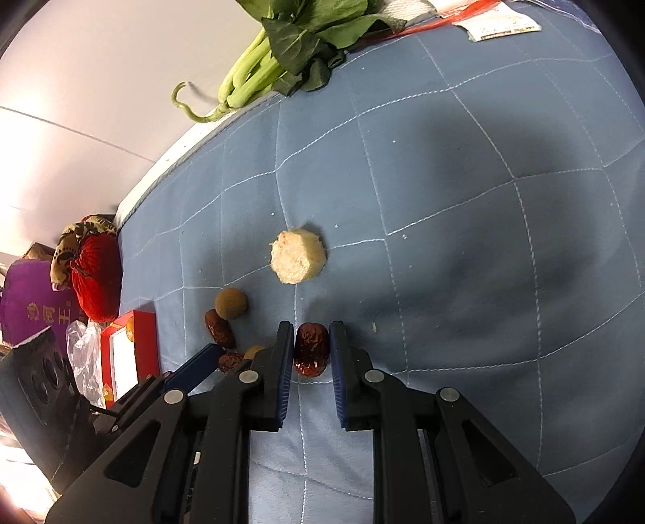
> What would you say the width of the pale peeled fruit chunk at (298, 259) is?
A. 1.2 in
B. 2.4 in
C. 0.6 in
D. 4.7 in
A
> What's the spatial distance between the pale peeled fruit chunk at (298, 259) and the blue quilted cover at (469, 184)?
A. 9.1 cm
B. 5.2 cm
A
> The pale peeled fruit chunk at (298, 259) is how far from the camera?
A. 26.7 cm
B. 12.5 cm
B
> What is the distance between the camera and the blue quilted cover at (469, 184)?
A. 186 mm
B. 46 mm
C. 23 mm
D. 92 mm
D
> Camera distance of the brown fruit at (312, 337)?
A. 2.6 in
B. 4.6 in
B
